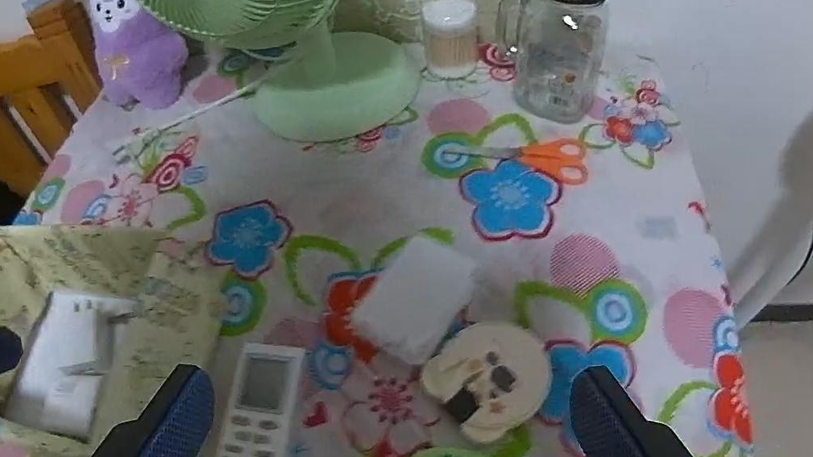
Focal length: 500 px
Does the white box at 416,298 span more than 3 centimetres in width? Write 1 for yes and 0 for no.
1
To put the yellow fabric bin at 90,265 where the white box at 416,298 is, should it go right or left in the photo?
right
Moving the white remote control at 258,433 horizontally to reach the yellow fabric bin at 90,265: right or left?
left
